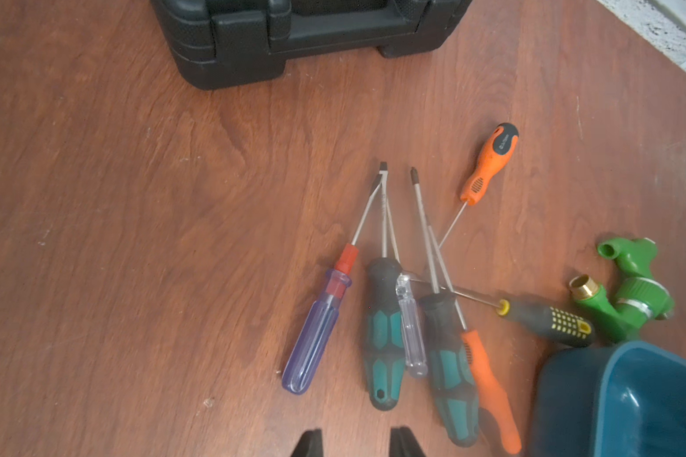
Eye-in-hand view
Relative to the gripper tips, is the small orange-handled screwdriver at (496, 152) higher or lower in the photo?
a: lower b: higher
b
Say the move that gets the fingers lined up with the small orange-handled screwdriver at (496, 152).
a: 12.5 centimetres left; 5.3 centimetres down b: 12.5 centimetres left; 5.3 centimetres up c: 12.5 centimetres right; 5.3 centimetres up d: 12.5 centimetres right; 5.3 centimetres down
c
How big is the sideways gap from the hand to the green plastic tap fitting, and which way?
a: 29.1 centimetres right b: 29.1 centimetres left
a
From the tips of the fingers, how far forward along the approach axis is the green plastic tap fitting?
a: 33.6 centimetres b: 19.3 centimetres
b
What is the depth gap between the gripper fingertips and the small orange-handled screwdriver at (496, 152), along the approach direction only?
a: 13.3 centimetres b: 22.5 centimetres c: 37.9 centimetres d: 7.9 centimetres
b
